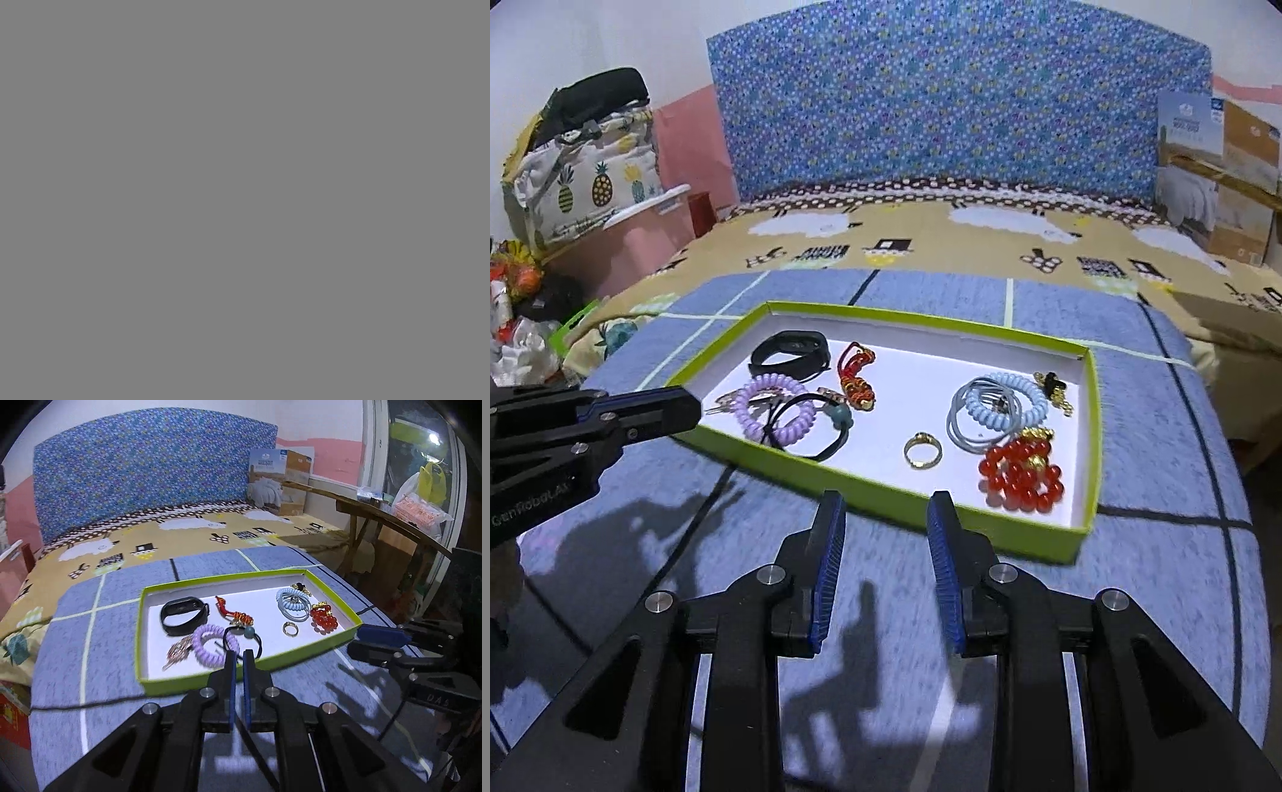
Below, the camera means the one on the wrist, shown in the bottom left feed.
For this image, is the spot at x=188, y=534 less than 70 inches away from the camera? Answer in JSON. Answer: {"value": true}
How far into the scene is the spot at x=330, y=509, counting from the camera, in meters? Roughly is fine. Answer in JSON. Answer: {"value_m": 1.13}
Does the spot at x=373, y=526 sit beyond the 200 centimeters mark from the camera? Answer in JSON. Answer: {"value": false}
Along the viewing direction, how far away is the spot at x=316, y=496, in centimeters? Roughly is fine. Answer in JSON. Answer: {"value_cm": 119}
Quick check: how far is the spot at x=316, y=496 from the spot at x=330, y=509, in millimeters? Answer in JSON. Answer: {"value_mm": 169}
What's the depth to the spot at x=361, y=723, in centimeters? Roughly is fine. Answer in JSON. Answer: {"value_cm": 14}
